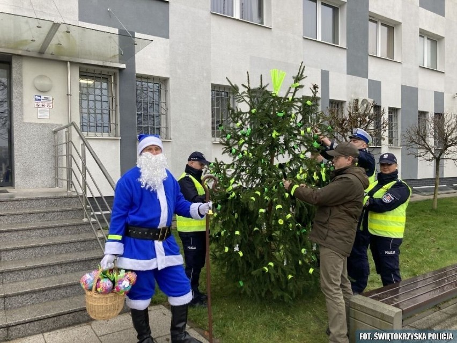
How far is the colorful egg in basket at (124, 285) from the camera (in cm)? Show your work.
Opposite edges: (114, 285), (131, 285)
True size: about 13.4 cm
Apparent size = 131 - 114 = 17 px
Focal length: about 360 px
Depth = focal length * true size / apparent size = 360 * 13.4 / 17 = 283.8 cm
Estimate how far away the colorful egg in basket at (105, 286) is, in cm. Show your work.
Opposite edges: (96, 286), (113, 286)
True size: about 13.3 cm
Apparent size = 113 - 96 = 17 px
Depth = focal length * true size / apparent size = 360 * 13.3 / 17 = 281.6 cm
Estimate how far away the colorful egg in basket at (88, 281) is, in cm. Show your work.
Opposite edges: (95, 269), (87, 290)
True size: about 17.9 cm
Apparent size = sqrt((95 - 87)^2 + (290 - 269)^2) = 22 px
Depth = focal length * true size / apparent size = 360 * 17.9 / 22 = 292.9 cm
